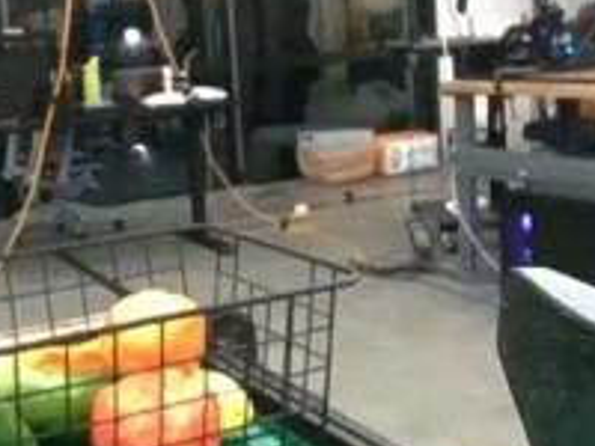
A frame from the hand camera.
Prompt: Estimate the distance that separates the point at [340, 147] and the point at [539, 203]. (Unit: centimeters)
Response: That's roughly 207.7 centimeters.

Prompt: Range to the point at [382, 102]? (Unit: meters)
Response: The point at [382, 102] sits about 5.642 meters away.

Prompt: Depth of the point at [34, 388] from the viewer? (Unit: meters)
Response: 0.586 meters from the camera.

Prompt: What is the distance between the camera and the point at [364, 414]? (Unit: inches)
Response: Roughly 112.6 inches.

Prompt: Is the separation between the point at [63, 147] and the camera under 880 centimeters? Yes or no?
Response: Yes

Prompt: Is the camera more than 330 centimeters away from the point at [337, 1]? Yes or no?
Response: Yes

